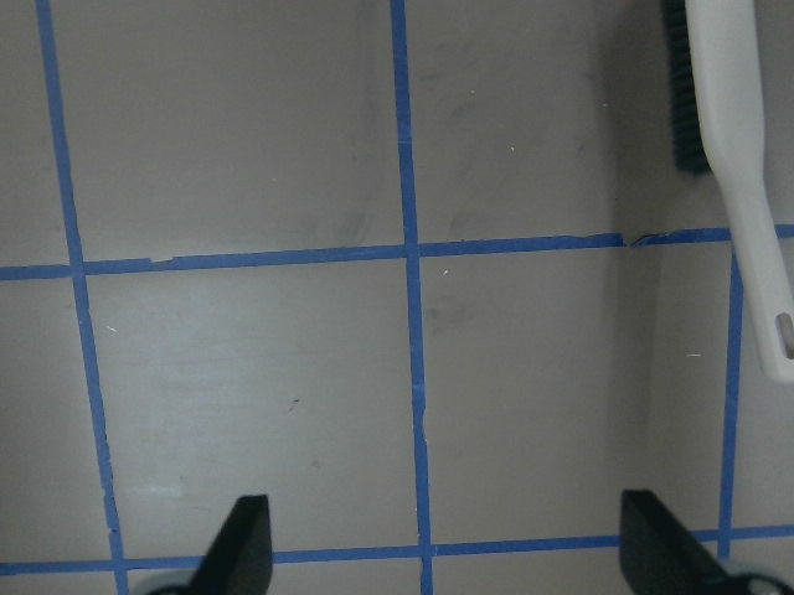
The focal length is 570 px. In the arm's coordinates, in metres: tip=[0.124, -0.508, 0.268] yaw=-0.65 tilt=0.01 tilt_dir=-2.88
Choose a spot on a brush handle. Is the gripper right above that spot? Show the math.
Brush handle: at (723, 42)
Spot straight below the gripper: (419, 339)
Error right in the image: about 0.185 m
Error up in the image: about 0.191 m
Image right, in the arm's axes = (cos(yaw), sin(yaw)) = (cos(-0.65), sin(-0.65)) = (0.796, -0.605)
Image up, in the arm's axes = (-sin(yaw), cos(yaw)) = (0.605, 0.796)
Move = error right * image right + error up * image up = 0.185 * (0.796, -0.605) + 0.191 * (0.605, 0.796) = (0.263, 0.040) m
New position = tip + move = (0.124, -0.508) + (0.263, 0.040) = (0.387, -0.468) m
Length of the move = sqrt(0.263^2 + 0.040^2) = 0.266 m
Lined up (within 0.02 m)? 0.266 >= 0.02, so no
